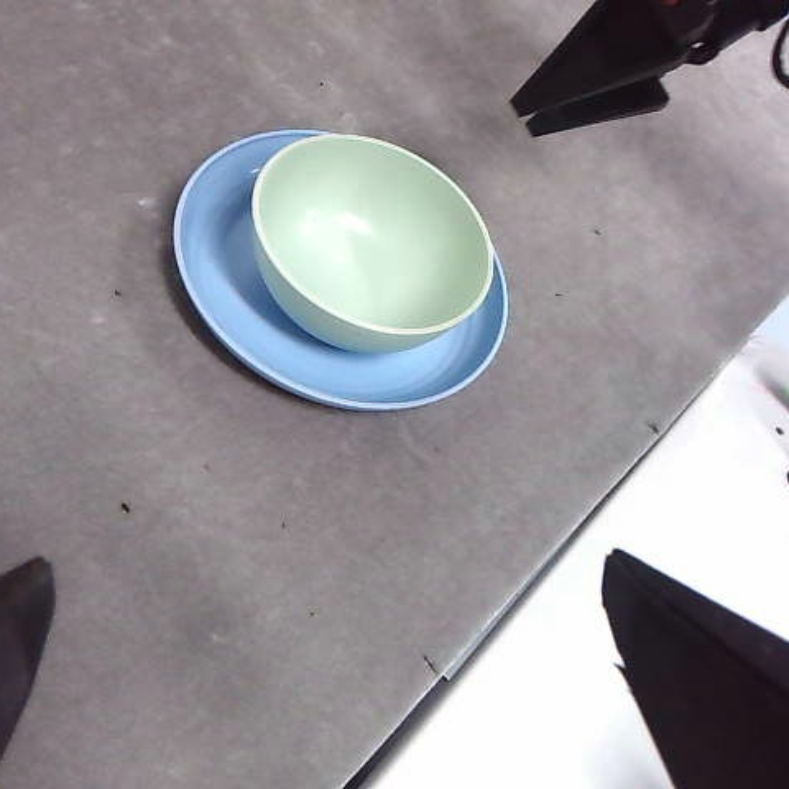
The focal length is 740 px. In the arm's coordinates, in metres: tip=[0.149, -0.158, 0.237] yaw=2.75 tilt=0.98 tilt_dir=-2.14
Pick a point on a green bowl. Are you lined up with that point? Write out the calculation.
Green bowl: pixel (375, 255)
Going straight down, the gripper lands at: (198, 775)
Gap right in the picture ≈ 0.081 m
Gap up in the picture ≈ 0.290 m
Picture right, in the arm's axes = (cos(yaw), sin(yaw)) = (cos(2.75), sin(2.75)) = (-0.924, 0.382)
Picture up, in the arm's axes = (-sin(yaw), cos(yaw)) = (-0.382, -0.924)
Move = gap right · picture right + gap up · picture up = 0.081 · (-0.924, 0.382) + 0.290 · (-0.382, -0.924) = (-0.186, -0.237) m
Target = tip + move = (0.149, -0.158) + (-0.186, -0.237) = (-0.037, -0.395) m
Distance to move = √((-0.186)² + (-0.237)²) = 0.301 m
Lined up (within 0.02 m)? 0.301 ≥ 0.02, so no
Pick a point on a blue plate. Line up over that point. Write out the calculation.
Blue plate: pixel (316, 370)
Going straight down, the gripper lands at: (198, 775)
Gap right in the picture ≈ 0.043 m
Gap up in the picture ≈ 0.196 m
Picture right, in the arm's axes = (cos(yaw), sin(yaw)) = (cos(2.75), sin(2.75)) = (-0.924, 0.382)
Picture up, in the arm's axes = (-sin(yaw), cos(yaw)) = (-0.382, -0.924)
Move = gap right · picture right + gap up · picture up = 0.043 · (-0.924, 0.382) + 0.196 · (-0.382, -0.924) = (-0.115, -0.165) m
Target = tip + move = (0.149, -0.158) + (-0.115, -0.165) = (0.034, -0.323) m
Distance to move = √((-0.115)² + (-0.165)²) = 0.201 m
Lined up before moving (within 0.02 m)? 0.201 ≥ 0.02, so no
